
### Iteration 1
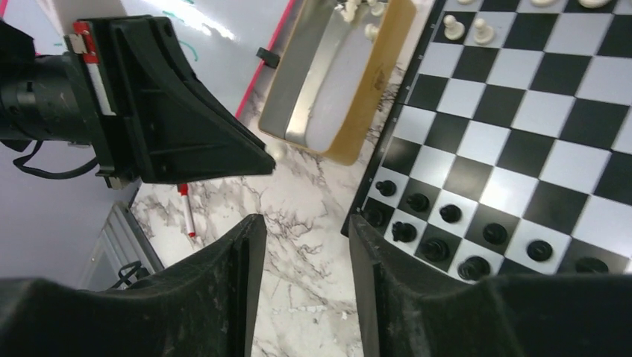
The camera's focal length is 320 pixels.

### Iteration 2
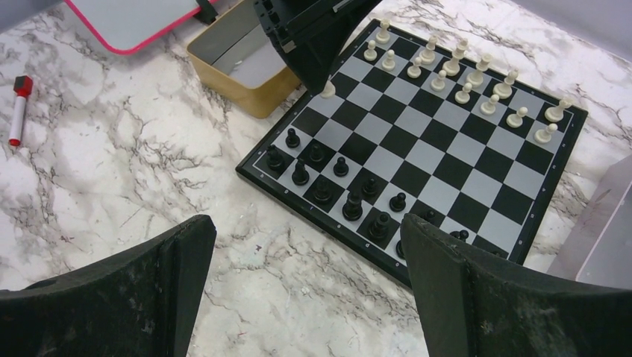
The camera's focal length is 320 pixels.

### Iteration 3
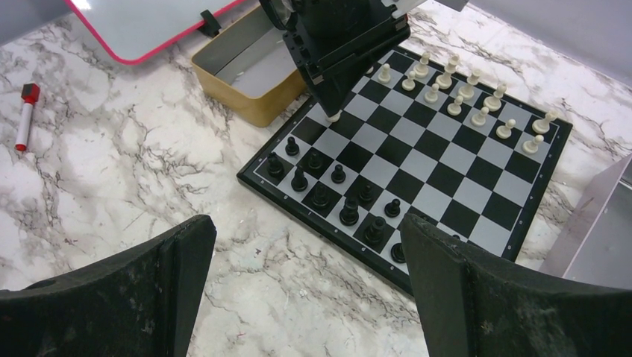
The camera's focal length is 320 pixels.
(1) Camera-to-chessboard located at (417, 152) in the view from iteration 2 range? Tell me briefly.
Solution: About 13.5 inches.
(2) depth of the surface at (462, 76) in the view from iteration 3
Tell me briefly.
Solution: Maybe 16.5 inches.
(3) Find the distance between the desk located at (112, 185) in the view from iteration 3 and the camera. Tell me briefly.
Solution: That's 14.5 inches.
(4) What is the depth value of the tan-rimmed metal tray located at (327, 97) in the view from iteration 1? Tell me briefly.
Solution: Estimated at 15.3 inches.
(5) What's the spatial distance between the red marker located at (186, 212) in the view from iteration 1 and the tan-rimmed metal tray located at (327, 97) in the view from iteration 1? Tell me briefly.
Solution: Best guess: 11.7 inches.
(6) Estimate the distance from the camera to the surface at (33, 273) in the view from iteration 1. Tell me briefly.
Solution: 25.4 inches, roughly.
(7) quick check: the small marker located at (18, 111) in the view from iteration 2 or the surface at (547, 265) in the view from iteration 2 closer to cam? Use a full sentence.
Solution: It looks like the surface at (547, 265) in the view from iteration 2 is nearer.
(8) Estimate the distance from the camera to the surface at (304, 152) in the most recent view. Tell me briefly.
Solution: Somewhere near 14.4 inches.
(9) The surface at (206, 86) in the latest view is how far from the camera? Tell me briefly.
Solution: Around 16.1 inches.
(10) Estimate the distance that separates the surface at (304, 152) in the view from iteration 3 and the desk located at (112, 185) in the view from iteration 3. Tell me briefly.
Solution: Estimated: 8.8 inches.
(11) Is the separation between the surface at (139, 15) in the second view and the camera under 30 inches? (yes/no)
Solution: Yes.
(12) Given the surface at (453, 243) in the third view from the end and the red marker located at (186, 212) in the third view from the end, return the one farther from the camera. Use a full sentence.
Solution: The red marker located at (186, 212) in the third view from the end is deeper.
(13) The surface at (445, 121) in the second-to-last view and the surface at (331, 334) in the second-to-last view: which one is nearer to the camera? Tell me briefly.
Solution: The surface at (331, 334) in the second-to-last view is closer.
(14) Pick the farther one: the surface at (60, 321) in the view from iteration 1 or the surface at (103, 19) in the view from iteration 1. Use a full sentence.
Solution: The surface at (103, 19) in the view from iteration 1 is the farther one.
